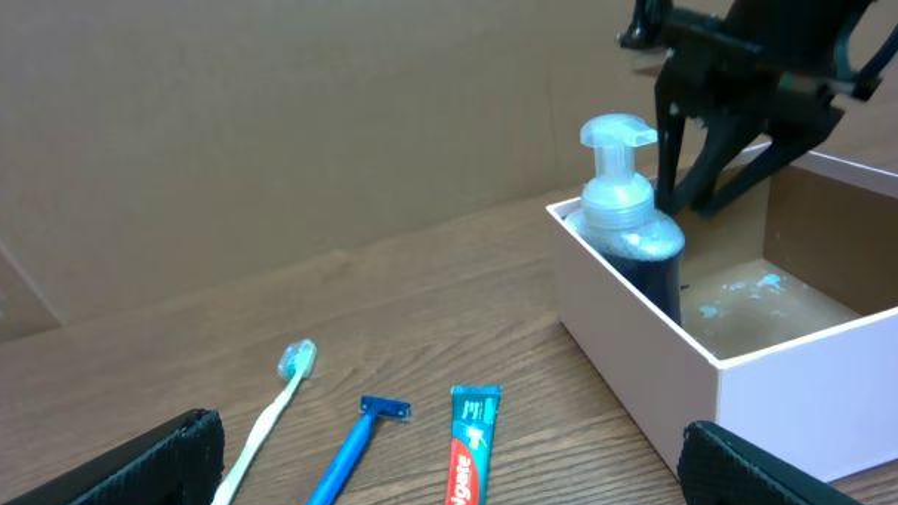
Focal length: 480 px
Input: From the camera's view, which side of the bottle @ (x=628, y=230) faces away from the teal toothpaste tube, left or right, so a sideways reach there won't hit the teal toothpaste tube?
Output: right
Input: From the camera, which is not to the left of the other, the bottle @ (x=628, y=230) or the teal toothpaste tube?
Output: the bottle
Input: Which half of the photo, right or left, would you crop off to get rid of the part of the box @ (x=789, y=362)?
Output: right
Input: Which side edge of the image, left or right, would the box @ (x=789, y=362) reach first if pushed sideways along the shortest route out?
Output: right
